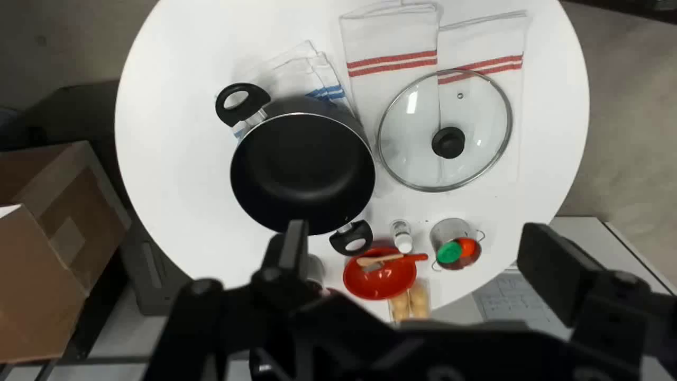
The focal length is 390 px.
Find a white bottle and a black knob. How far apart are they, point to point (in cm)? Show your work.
White bottle: at (400, 230), depth ≈ 83.6 cm
Black knob: at (450, 136), depth ≈ 69.5 cm
Gap in the image plane ≈ 19.5 cm
Depth gap = 83.6 − 69.5 = 14.1 cm
Distance = √(gap in the image plane² + depth gap²) = √(19.5² + 14.1²) = 24.1 cm
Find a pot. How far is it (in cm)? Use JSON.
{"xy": [302, 165], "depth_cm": 76.0}
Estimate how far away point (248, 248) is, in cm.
87.7
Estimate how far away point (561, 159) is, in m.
0.77
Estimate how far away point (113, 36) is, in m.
1.28
